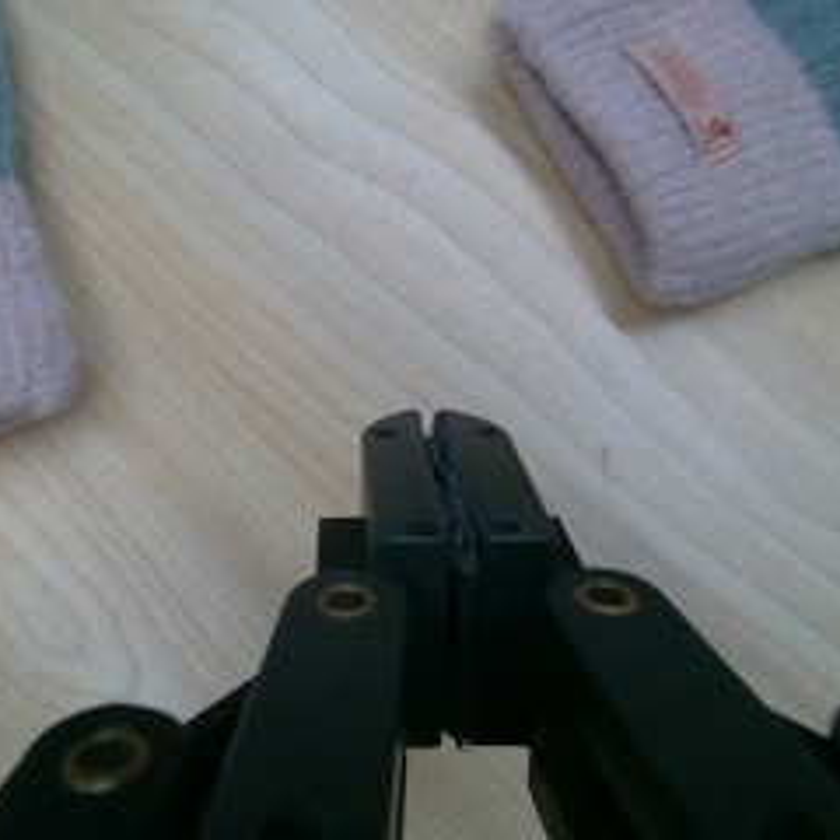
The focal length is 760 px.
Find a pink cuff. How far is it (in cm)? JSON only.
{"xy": [712, 218], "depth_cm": 15.6}
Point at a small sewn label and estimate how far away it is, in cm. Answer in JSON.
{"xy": [656, 54], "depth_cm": 16.2}
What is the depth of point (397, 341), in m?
0.17
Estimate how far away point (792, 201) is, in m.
0.16
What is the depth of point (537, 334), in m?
0.17
